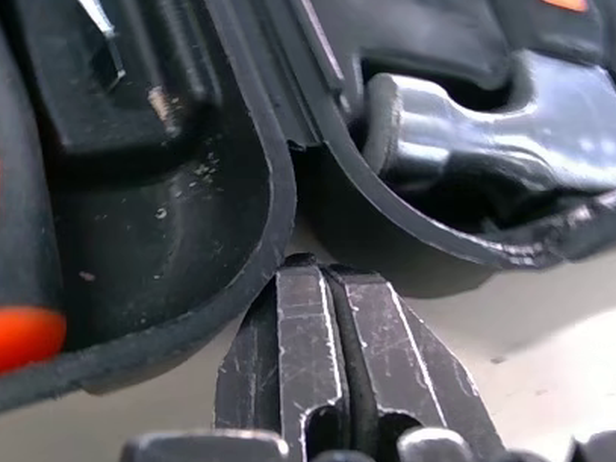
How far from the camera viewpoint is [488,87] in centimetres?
14.3

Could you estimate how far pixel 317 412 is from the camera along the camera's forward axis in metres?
0.063

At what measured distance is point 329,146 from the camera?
4.49 inches

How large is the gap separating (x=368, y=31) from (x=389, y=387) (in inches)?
3.54

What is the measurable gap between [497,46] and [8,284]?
122 millimetres

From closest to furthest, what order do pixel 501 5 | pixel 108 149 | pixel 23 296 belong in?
pixel 23 296
pixel 108 149
pixel 501 5

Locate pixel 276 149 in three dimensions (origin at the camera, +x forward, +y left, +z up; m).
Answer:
(0.103, 0.006, 0.014)

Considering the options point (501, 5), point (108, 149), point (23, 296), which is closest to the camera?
point (23, 296)

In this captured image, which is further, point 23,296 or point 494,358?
point 494,358

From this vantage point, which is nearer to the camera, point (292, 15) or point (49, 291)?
point (49, 291)

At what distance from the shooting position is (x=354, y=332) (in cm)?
7.5

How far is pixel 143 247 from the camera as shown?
123mm

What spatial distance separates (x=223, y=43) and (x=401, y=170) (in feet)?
0.138

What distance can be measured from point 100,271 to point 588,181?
0.105 metres

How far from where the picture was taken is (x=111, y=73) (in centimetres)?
11.9

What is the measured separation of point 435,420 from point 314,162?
0.067m

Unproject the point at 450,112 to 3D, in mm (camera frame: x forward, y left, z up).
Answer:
(125, -29, 24)

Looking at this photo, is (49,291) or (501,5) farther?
(501,5)

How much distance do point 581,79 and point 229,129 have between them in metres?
0.091

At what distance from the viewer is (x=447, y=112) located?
12.5 centimetres

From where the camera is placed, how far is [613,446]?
0.176ft

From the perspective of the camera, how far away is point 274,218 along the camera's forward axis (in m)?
0.092

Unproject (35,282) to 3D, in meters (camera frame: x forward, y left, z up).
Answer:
(0.093, 0.044, -0.008)
